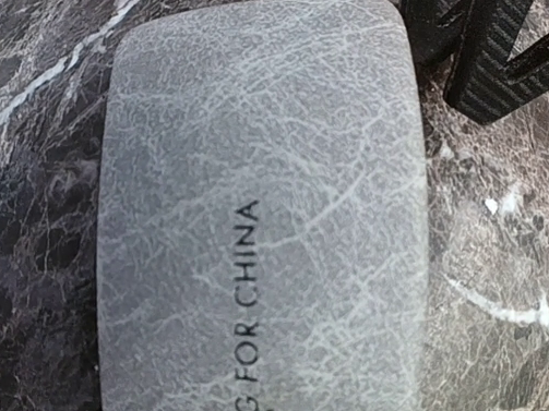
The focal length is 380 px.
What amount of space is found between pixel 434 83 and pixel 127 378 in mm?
132

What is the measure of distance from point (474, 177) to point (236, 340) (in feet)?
0.328

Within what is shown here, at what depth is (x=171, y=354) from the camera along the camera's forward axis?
0.211 ft

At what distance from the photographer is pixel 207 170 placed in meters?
0.068

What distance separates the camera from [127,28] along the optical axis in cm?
12.6

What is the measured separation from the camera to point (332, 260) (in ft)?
0.203

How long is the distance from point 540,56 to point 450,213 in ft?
0.192

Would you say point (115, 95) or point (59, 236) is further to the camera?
point (59, 236)

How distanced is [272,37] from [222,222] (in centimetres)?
3.8

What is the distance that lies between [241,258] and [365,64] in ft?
0.138

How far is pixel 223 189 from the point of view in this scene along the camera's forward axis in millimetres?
67

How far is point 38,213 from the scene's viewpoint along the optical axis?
11.2 centimetres

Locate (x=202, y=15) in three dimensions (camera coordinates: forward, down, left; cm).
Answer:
(7.3, -4.1, 1.5)

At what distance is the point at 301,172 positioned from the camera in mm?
65

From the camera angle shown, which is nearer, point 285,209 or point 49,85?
point 285,209

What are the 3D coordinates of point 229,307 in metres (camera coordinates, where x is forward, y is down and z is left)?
(0.064, 0.018, 0.008)

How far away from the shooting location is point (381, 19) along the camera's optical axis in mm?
66

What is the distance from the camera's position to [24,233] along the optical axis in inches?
4.37

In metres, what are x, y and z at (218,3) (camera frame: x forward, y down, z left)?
(0.128, -0.077, 0.020)

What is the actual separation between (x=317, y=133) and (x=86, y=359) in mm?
101

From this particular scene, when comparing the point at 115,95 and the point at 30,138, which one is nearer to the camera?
the point at 115,95
